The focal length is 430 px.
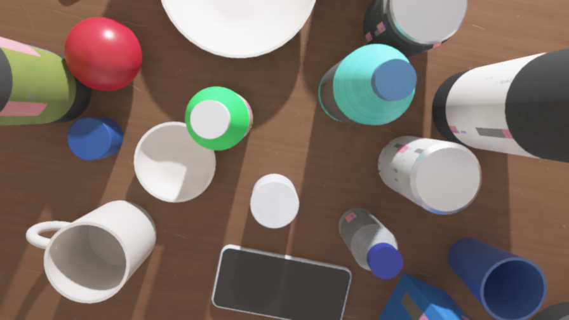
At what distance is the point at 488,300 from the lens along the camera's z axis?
456 mm

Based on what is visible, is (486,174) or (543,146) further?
(486,174)

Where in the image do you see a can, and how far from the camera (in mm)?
(431, 173), 382 mm

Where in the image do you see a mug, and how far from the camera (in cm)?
[95, 251], 49.8 cm

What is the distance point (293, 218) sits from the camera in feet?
1.49

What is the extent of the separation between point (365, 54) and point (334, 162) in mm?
178

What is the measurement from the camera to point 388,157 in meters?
0.46

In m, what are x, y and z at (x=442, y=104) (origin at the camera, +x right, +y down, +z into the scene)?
(0.173, -0.061, 0.467)

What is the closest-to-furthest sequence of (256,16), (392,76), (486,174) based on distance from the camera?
(392,76), (256,16), (486,174)

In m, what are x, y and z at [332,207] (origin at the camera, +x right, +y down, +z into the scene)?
(0.057, 0.056, 0.507)

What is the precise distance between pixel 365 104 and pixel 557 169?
0.32 m

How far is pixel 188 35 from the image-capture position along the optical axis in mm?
440

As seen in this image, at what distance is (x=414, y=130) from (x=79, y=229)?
0.39 metres

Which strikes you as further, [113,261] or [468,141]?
[113,261]

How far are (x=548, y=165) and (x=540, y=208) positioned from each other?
5.3 centimetres

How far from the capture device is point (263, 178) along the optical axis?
489 millimetres

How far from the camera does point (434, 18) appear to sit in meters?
0.39

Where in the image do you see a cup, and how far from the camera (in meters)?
(504, 284), 0.472 meters

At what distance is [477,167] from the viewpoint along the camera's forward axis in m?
0.38

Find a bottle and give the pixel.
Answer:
(218, 118)

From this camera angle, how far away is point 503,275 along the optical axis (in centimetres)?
47.9
